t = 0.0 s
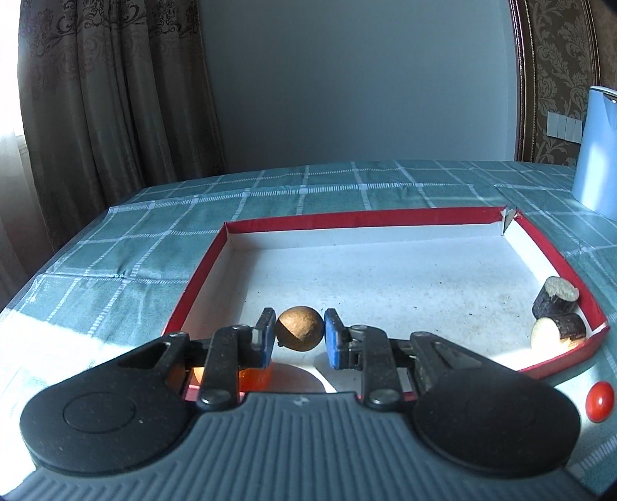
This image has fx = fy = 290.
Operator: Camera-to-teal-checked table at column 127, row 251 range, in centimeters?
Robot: The depth at the teal-checked table at column 127, row 251 is 33.1 cm.
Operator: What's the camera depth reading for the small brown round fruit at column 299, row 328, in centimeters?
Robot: Measured from the camera, the small brown round fruit at column 299, row 328 is 13.2 cm away.
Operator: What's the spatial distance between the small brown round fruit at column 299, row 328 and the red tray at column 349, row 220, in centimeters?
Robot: Straight-line distance, the small brown round fruit at column 299, row 328 to the red tray at column 349, row 220: 16.8 cm.
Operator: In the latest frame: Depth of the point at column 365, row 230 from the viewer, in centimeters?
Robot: The point at column 365, row 230 appears at a camera distance of 28.0 cm.
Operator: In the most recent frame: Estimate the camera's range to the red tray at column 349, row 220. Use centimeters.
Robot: In camera coordinates, the red tray at column 349, row 220 has a depth of 28.0 cm.
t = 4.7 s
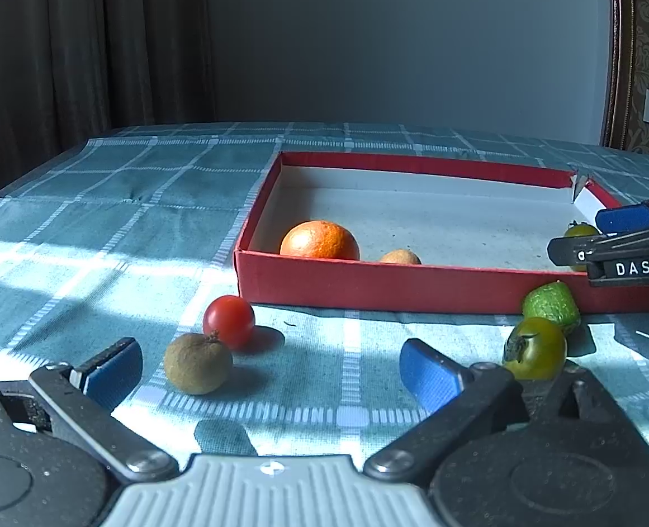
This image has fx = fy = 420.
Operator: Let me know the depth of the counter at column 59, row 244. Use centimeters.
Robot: In camera coordinates, the counter at column 59, row 244 has a depth of 27.9 cm.
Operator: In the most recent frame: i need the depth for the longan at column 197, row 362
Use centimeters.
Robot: The camera sees the longan at column 197, row 362 at a depth of 16.5 cm.
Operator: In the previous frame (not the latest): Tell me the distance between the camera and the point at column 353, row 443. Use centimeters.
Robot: Judging by eye, the point at column 353, row 443 is 4.6 cm from the camera.
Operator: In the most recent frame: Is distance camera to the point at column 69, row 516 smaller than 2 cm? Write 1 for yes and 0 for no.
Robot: 0
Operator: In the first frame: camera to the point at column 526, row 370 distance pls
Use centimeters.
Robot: Measured from the camera, the point at column 526, row 370 is 10.9 cm away.
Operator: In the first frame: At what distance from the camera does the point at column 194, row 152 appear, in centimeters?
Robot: In camera coordinates, the point at column 194, row 152 has a depth of 106.4 cm.
